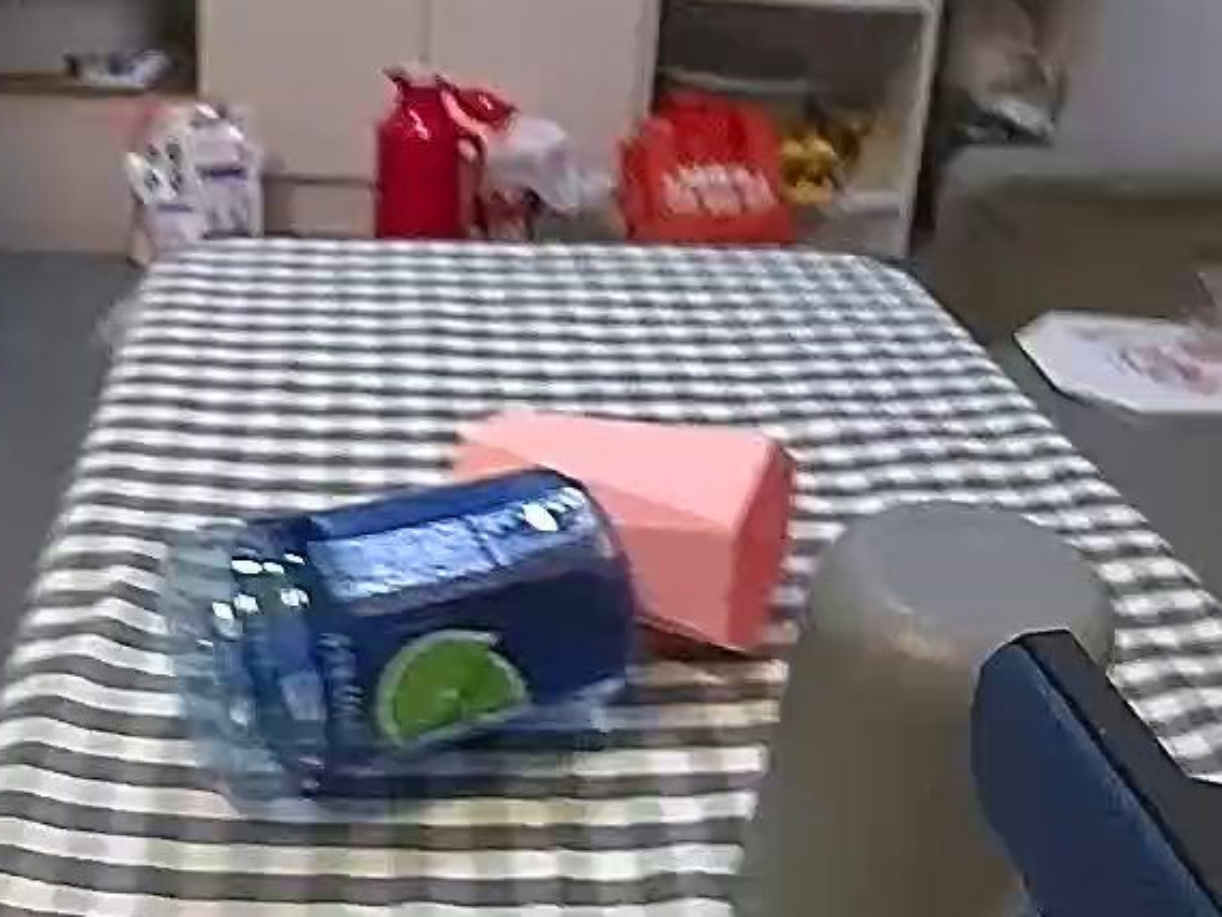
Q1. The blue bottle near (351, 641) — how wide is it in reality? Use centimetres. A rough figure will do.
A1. 7 centimetres.

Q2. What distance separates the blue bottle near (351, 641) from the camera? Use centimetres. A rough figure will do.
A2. 30 centimetres.

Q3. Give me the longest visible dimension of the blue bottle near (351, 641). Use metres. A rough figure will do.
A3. 0.12 metres.

